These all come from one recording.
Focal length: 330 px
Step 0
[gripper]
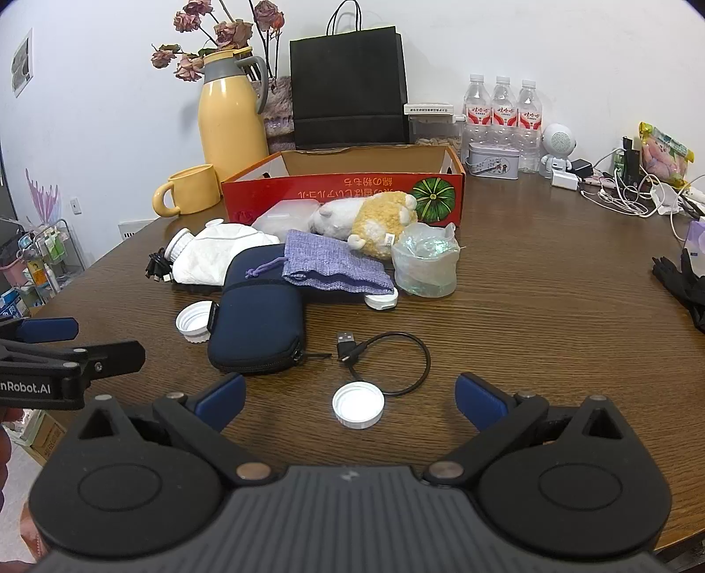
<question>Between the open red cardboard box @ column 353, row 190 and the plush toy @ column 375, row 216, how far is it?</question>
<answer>0.115 m</answer>
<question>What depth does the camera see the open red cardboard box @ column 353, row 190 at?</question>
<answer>0.393 m</answer>
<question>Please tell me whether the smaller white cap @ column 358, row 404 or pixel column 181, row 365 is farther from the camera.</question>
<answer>Pixel column 181, row 365</answer>
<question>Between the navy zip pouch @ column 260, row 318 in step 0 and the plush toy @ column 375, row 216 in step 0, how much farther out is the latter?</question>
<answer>0.066 m</answer>
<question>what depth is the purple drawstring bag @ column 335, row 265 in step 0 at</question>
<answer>0.265 m</answer>
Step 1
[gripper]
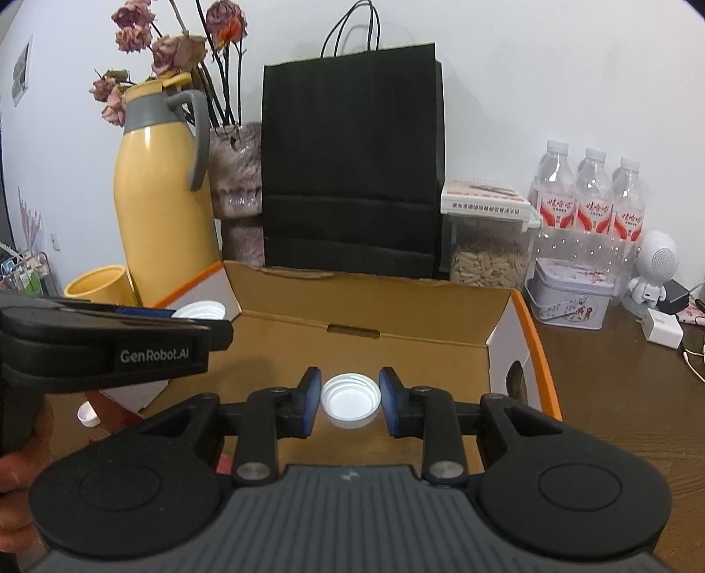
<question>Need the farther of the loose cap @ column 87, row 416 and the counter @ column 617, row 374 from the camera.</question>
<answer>The counter</answer>
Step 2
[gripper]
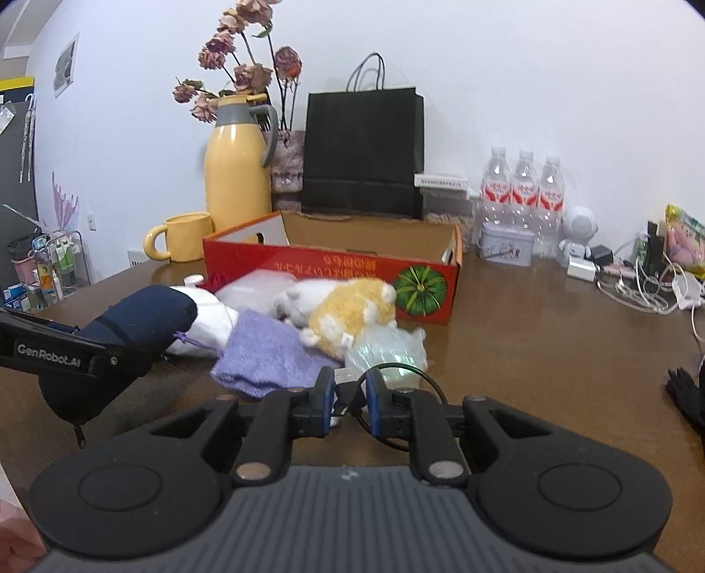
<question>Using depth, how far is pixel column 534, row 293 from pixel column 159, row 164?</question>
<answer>1.200 m</answer>
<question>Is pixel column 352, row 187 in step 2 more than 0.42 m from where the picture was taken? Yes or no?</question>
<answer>Yes</answer>
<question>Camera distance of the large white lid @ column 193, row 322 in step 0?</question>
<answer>0.253 m</answer>
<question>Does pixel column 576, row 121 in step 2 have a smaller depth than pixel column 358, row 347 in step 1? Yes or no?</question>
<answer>No</answer>
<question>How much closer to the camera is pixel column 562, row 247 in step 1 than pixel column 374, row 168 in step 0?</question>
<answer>0.196 m</answer>
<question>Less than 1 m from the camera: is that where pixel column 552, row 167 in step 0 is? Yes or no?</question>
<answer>Yes</answer>
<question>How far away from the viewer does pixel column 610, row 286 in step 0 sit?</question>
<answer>0.267 m</answer>
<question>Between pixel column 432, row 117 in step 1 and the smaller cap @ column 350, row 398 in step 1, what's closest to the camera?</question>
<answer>The smaller cap @ column 350, row 398 in step 1</answer>
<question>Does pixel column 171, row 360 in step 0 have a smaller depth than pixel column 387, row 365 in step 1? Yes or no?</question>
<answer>Yes</answer>
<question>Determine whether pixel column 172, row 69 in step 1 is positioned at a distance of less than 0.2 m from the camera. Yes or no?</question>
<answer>No</answer>
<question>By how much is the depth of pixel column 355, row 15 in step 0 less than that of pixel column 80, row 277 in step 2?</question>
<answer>0.860 m</answer>
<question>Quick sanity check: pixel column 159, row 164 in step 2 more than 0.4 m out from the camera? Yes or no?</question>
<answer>Yes</answer>
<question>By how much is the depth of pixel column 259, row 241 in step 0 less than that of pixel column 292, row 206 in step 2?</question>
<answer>0.402 m</answer>
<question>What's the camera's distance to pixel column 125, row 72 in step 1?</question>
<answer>0.393 m</answer>
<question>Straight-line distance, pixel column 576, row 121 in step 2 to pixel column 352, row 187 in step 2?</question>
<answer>0.536 m</answer>
